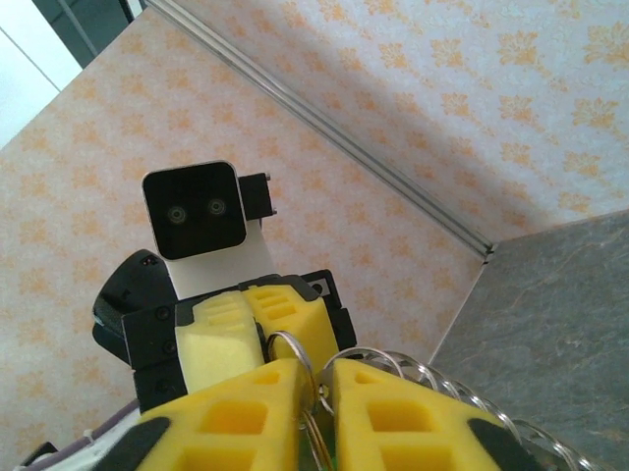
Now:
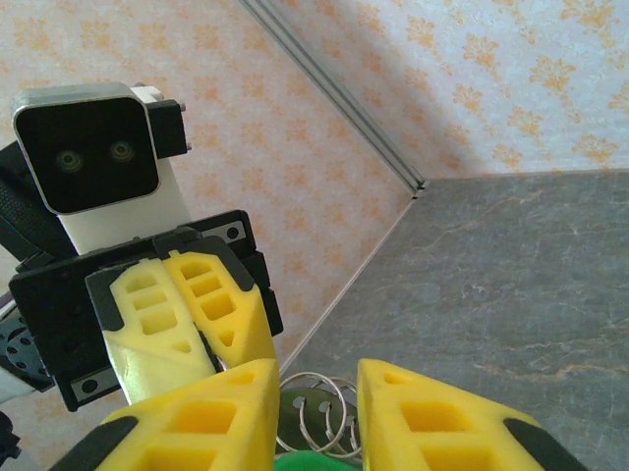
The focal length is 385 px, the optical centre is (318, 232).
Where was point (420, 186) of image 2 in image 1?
[489, 251]
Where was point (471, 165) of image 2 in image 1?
[538, 219]
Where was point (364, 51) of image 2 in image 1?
[407, 132]
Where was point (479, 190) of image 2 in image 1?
[552, 242]
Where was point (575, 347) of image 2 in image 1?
out of view
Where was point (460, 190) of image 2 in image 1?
[532, 246]
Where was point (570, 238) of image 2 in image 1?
out of view
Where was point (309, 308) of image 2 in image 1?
hidden
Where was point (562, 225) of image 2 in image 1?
out of view
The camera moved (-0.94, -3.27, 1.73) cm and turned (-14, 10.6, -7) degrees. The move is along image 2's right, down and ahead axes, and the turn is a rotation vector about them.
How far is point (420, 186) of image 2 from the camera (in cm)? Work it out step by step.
Match in image 1: (489, 251)
Lens distortion: small
Without the rotation = (489, 251) rotated by (14, -10.6, 7) degrees = (413, 173)
Shift in y = 173 − 186 = -13 px
Pixels from centre = 173 − 232 = -59 px
Depth = (focal length × move down − pixels from centre × move ahead) ÷ shift = (385 × (-3.27) − (-59) × 1.73) ÷ (-13) = (-1258.95 − (-102.07)) ÷ (-13) = -1156.88 ÷ (-13) = 89.0 cm
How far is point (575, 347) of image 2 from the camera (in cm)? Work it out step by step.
Match in image 1: out of view, so can't triangulate
Depth by eye ≈ 38.9 cm
